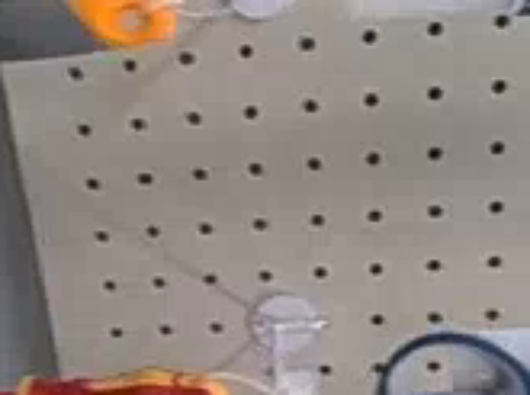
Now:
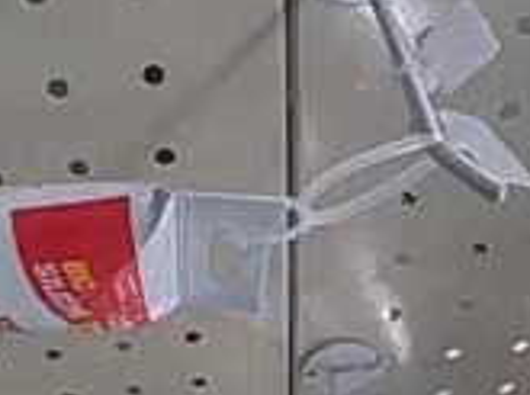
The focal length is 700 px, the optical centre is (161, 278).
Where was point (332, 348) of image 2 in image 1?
out of view
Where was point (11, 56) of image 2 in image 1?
out of view
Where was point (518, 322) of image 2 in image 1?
out of view
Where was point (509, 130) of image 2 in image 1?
out of view
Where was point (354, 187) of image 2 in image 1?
out of view
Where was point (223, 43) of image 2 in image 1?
out of view
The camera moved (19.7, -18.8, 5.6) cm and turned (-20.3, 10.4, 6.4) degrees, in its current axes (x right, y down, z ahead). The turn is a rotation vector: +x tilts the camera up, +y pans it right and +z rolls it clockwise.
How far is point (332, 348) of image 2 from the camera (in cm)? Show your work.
Same point in image 1: out of view, so can't triangulate
Depth ~ 29.2 cm
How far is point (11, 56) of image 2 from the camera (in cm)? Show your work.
Same point in image 1: out of view, so can't triangulate
Depth ~ 20.3 cm
